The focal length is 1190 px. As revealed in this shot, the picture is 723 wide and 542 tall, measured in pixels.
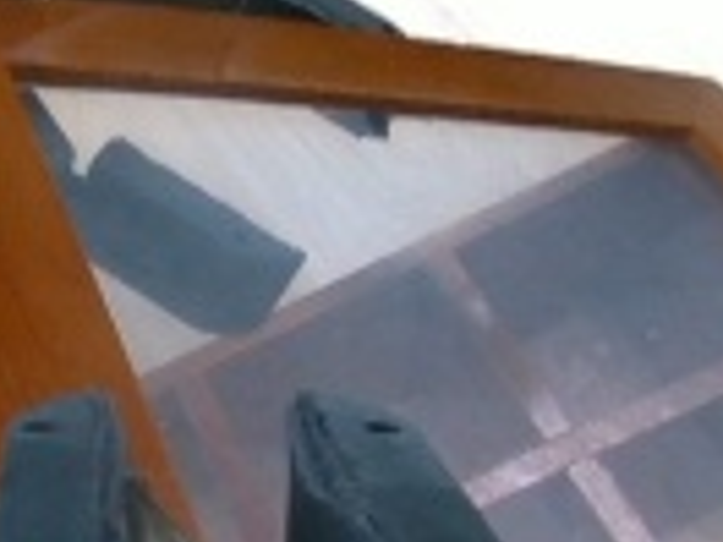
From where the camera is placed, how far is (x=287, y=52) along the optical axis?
24.6 centimetres

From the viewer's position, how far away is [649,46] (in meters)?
0.402

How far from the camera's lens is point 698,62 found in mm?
392

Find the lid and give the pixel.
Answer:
(692, 396)

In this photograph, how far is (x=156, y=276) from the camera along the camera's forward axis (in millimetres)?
185

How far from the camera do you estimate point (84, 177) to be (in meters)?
0.192

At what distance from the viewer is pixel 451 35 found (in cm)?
42.7

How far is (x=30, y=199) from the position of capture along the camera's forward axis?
0.180 m
